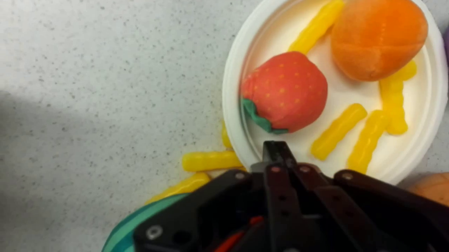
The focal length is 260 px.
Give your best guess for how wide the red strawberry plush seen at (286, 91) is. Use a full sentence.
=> The width across the red strawberry plush seen at (286, 91) works out to 5.1 cm.
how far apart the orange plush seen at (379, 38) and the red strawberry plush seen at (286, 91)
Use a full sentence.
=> Measured in 3D, the distance from the orange plush seen at (379, 38) to the red strawberry plush seen at (286, 91) is 6.3 cm.
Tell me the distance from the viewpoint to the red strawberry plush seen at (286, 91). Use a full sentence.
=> Measured from the camera, the red strawberry plush seen at (286, 91) is 15.2 cm away.
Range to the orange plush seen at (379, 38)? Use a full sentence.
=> The orange plush seen at (379, 38) is at a depth of 15.2 cm.
